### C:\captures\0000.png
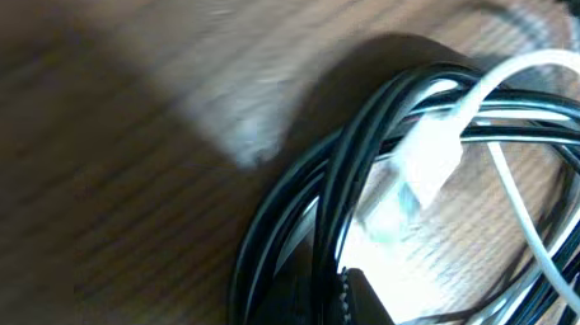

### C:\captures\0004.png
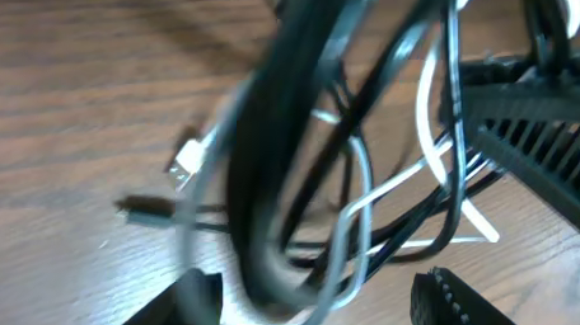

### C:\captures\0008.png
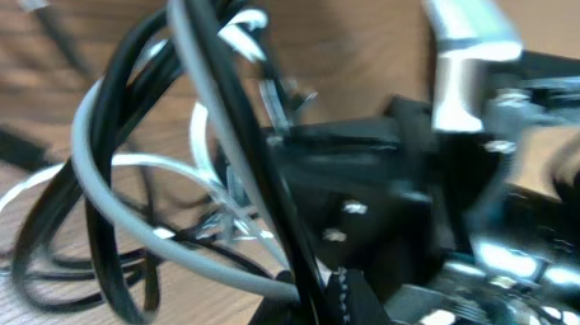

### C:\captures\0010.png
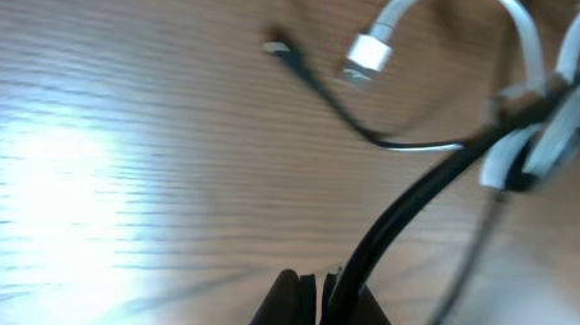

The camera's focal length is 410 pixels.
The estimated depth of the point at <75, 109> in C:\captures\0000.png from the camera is 7 centimeters.
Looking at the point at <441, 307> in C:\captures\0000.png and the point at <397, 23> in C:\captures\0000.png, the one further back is the point at <441, 307> in C:\captures\0000.png.
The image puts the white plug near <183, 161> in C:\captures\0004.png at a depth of 23 centimeters.
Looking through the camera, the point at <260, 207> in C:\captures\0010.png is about 23 centimeters away.
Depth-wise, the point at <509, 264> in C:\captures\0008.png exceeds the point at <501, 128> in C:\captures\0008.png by 4 centimeters.
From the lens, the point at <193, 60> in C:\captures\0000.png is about 8 centimeters away.
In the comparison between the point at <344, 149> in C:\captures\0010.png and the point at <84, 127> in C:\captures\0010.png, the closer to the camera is the point at <84, 127> in C:\captures\0010.png.
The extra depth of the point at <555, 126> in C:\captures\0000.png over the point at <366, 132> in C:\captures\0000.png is 2 centimeters.
